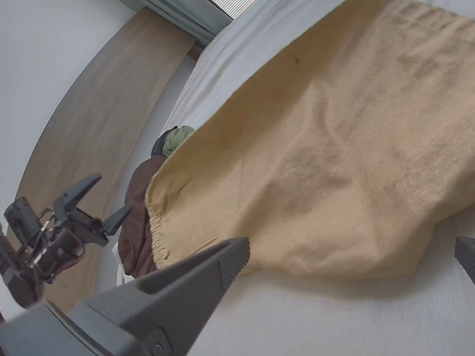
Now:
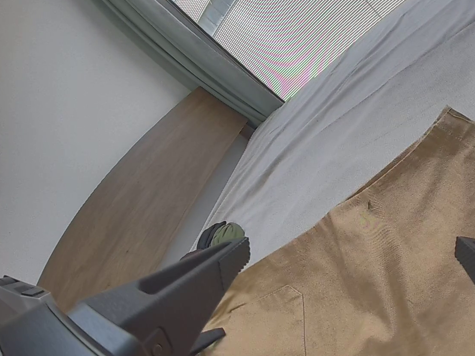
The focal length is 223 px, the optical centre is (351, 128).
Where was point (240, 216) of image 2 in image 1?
[192, 119]
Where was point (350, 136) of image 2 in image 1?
[293, 26]
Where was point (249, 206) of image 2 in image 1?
[200, 109]
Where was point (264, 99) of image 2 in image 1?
[213, 17]
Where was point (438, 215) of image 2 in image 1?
[356, 58]
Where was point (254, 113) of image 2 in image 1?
[203, 32]
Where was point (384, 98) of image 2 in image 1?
out of view
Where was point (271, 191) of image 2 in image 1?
[219, 89]
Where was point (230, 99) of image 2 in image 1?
[177, 18]
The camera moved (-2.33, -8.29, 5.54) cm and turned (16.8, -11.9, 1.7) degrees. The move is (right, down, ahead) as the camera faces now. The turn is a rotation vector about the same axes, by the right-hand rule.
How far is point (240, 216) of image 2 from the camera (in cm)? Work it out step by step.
Match in image 1: (192, 119)
Lens distortion: too large to triangulate
Depth ≈ 55.6 cm
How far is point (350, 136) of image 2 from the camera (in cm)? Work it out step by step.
Match in image 1: (293, 26)
Lens distortion: too large to triangulate
Depth ≈ 40.2 cm
